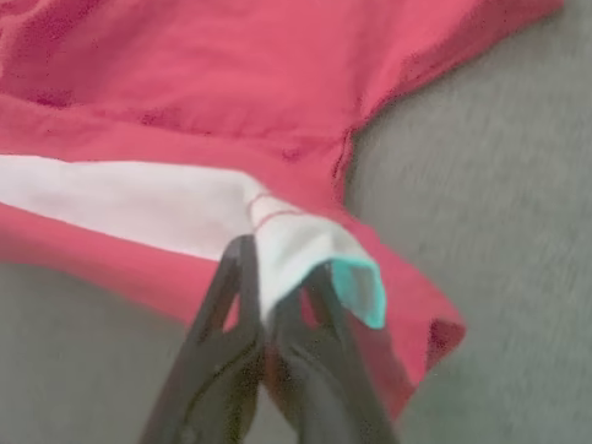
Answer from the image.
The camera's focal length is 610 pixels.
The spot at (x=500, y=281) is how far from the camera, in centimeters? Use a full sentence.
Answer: The estimated depth of the spot at (x=500, y=281) from the camera is 21.5 cm.
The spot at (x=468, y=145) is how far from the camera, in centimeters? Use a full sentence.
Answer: The estimated depth of the spot at (x=468, y=145) from the camera is 22.9 cm.
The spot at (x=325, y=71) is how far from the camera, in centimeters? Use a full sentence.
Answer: The estimated depth of the spot at (x=325, y=71) from the camera is 25.0 cm.
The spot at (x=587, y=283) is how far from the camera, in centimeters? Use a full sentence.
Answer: The estimated depth of the spot at (x=587, y=283) from the camera is 20.5 cm.
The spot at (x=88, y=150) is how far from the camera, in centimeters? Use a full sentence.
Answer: The estimated depth of the spot at (x=88, y=150) from the camera is 25.6 cm.
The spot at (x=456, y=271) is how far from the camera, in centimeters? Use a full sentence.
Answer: The estimated depth of the spot at (x=456, y=271) from the camera is 22.1 cm.
